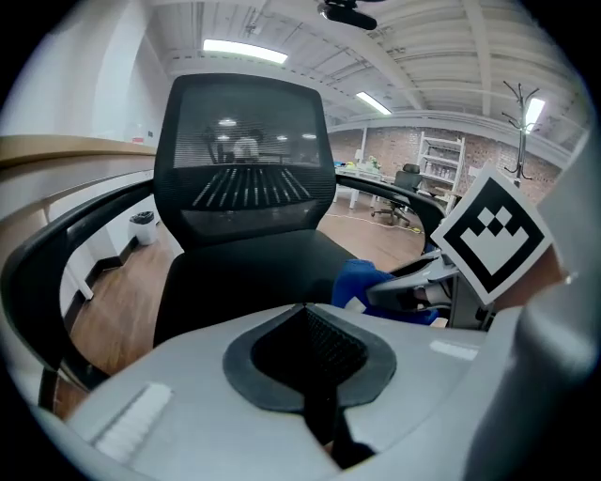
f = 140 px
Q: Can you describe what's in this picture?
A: A fisheye view of an office with a black mesh-back chair up close, a blue cloth-like item by its seat, a black and white marker on the right, and shelves, a coat rack and a brick wall behind.
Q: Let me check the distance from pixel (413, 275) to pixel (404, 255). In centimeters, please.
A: 155.3 cm
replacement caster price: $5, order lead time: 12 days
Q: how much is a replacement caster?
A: $5
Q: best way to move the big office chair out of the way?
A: Push it gently by the backrest
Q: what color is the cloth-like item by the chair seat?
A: Blue
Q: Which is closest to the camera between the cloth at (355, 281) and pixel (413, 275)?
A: Pixel (413, 275)
